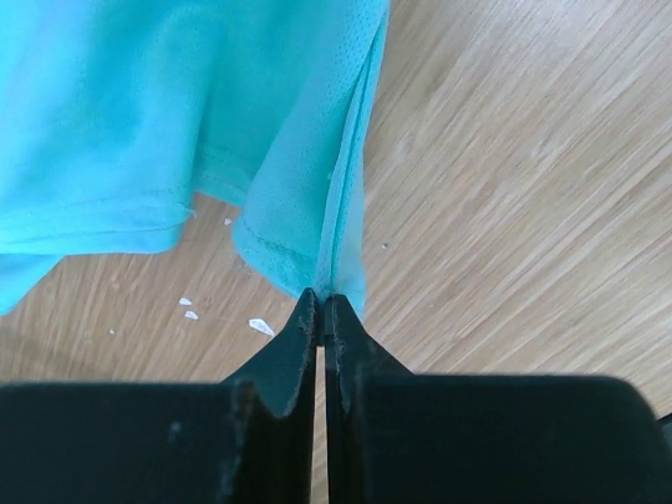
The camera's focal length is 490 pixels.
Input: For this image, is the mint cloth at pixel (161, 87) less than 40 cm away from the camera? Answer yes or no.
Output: Yes
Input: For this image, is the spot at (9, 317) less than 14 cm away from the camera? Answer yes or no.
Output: No
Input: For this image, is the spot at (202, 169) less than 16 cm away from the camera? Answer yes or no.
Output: No
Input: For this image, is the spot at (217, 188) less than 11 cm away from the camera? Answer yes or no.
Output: No
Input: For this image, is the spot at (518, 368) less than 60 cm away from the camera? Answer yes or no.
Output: Yes
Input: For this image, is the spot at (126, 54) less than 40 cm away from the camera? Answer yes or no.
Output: Yes
